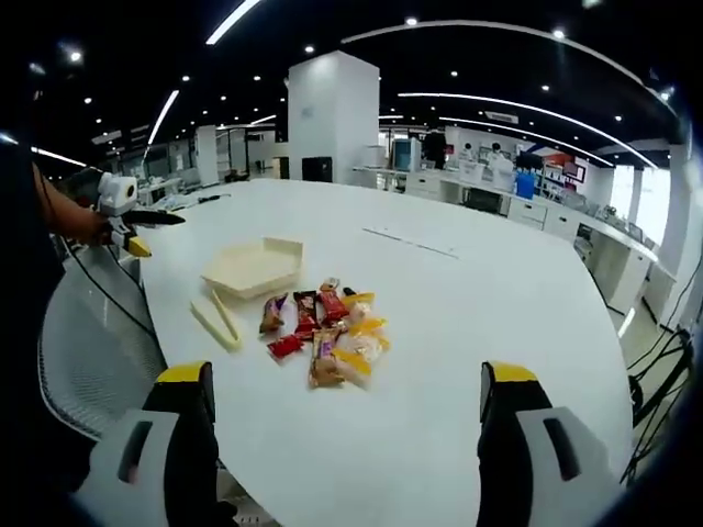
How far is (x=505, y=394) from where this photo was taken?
65mm

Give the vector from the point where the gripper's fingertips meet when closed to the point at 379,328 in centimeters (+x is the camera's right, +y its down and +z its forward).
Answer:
(3.2, 3.2, 17.9)

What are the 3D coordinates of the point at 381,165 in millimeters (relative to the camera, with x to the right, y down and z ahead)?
(434, -1279, 2778)

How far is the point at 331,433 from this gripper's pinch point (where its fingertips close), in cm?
12.2

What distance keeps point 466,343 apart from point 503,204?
318.3 centimetres

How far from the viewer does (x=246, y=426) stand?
17.6 cm

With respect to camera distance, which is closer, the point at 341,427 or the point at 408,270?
the point at 341,427

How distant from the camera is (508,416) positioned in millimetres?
55

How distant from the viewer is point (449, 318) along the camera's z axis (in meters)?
0.329

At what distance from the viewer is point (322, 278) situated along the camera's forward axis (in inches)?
17.17

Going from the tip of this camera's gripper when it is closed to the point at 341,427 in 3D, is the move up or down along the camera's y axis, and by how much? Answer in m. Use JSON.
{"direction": "down", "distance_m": 0.104}

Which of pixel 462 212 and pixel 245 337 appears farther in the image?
pixel 462 212

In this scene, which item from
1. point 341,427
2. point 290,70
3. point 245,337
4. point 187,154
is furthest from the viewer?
point 187,154

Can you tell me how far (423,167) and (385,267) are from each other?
3141mm

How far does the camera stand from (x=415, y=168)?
2.412 meters

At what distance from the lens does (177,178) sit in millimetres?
4496

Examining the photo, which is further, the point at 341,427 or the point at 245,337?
the point at 245,337

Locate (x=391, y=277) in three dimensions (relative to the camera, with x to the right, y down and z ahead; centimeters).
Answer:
(8.4, 2.4, 44.2)

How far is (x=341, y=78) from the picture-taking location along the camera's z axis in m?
2.429

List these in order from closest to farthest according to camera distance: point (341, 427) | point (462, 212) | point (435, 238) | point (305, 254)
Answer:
point (341, 427)
point (305, 254)
point (435, 238)
point (462, 212)

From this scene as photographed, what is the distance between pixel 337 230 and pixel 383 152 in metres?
2.510

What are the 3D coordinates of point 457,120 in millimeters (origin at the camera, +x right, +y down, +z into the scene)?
(3099, -4091, 5112)

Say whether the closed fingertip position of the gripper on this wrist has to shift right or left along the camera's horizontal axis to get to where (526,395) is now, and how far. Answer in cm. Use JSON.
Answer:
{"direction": "right", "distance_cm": 5.8}

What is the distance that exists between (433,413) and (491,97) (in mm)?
5598

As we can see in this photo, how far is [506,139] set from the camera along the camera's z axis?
4755 millimetres

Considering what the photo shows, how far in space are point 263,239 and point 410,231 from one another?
0.416 m

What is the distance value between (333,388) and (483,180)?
2.552 meters
